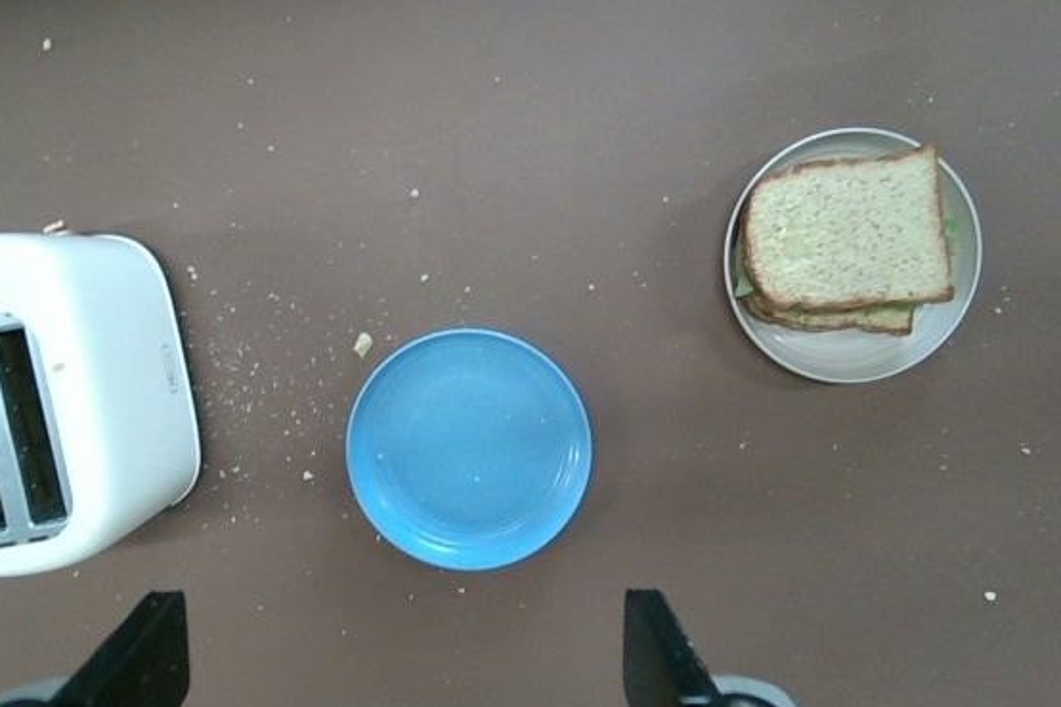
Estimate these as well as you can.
After swapping the bread at <845, 232> with the toaster at <35, 360>, is the bread at <845, 232> on the left or right side of the toaster at <35, 360>, as seen by the camera? left
To line the toaster at <35, 360> up horizontally with the bread at <845, 232> in the image, which way should it not slide, left or right? left
